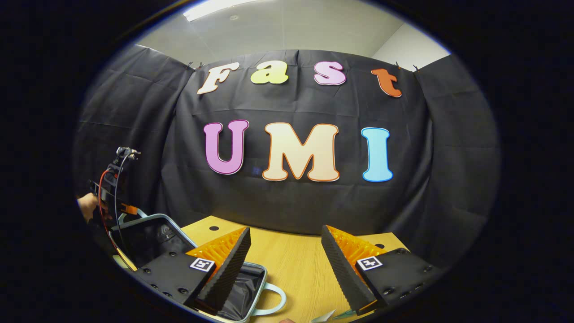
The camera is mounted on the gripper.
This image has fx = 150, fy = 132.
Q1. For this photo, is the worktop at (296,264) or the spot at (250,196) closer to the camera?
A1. The worktop at (296,264).

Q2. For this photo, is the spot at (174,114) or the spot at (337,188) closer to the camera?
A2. The spot at (337,188).

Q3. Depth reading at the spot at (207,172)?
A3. 71.8 centimetres.

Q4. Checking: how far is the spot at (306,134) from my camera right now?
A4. 67.4 centimetres.

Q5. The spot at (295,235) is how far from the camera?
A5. 68.6 centimetres.

